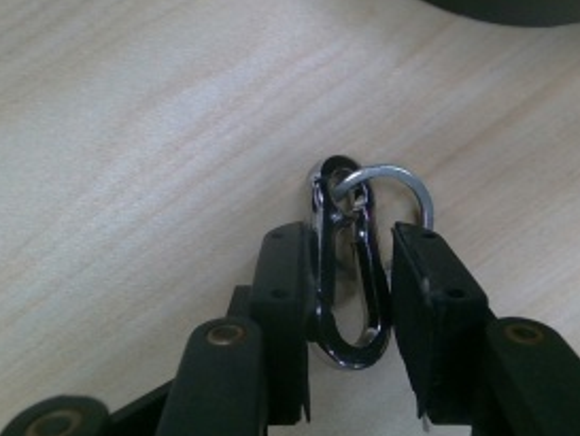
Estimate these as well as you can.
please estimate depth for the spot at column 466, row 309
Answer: Depth: 71 mm.
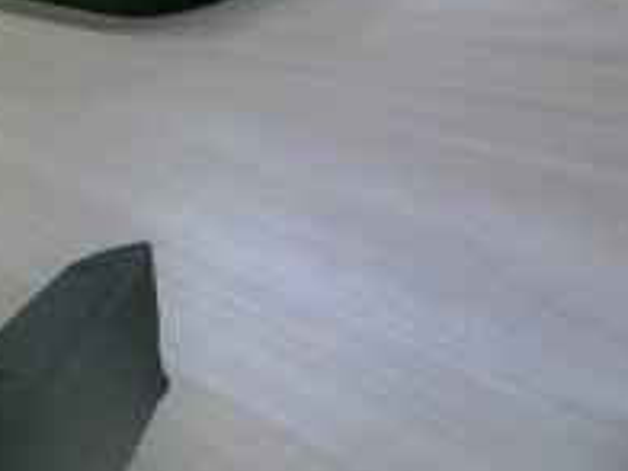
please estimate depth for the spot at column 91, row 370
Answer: Depth: 78 mm.
